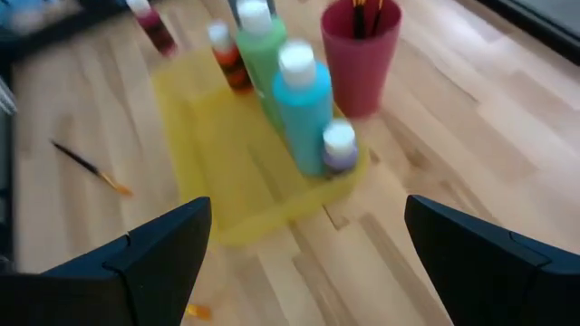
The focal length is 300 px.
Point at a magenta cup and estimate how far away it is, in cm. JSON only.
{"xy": [359, 58], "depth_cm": 27.7}
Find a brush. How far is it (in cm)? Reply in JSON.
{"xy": [123, 190], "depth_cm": 38.6}
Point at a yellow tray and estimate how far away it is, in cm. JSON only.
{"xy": [234, 167], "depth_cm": 37.7}
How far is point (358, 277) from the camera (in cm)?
29.3
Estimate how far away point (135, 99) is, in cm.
46.6
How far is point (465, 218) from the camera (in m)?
0.09
